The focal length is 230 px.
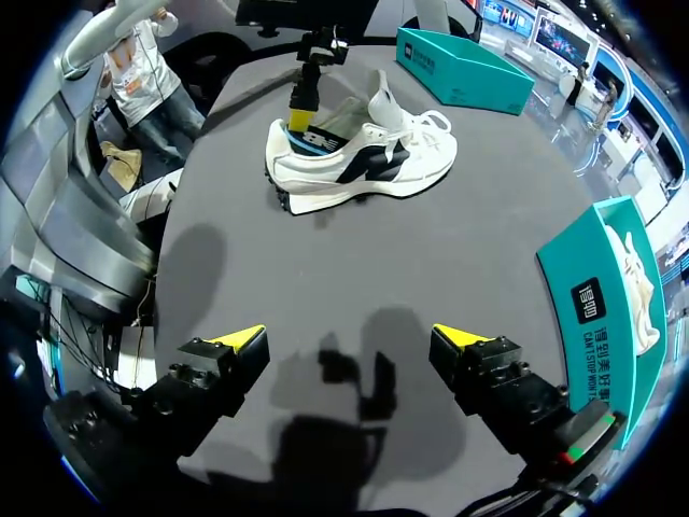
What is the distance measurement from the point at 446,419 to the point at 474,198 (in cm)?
31.9

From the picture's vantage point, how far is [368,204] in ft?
1.045

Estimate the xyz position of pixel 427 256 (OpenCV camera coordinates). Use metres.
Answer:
(0.101, 0.011, 0.281)

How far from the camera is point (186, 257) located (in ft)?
0.948

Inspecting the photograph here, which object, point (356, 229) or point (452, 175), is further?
point (452, 175)

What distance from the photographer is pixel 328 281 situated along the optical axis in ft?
0.890

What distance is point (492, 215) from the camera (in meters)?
0.307

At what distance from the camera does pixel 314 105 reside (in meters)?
0.189

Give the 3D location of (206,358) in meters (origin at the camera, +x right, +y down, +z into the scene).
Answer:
(-0.049, 0.038, 0.061)

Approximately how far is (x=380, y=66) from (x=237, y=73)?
1.853 ft

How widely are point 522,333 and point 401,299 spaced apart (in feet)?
0.606

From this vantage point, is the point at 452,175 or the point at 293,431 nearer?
the point at 293,431

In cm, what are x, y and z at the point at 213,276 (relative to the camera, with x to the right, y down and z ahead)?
(-18.9, 3.9, 27.7)

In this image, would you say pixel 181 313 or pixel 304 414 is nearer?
pixel 304 414

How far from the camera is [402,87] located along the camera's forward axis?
1.599ft

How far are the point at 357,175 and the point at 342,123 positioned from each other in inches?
3.05

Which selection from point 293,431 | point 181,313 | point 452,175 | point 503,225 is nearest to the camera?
point 293,431

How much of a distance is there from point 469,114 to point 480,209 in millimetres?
311

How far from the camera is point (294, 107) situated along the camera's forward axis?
187mm

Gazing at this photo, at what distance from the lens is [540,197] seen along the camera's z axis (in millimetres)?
325

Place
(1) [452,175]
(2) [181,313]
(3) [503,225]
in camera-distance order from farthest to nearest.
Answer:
(1) [452,175] → (3) [503,225] → (2) [181,313]

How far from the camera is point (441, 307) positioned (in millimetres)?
252

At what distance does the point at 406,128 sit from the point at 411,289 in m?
0.199
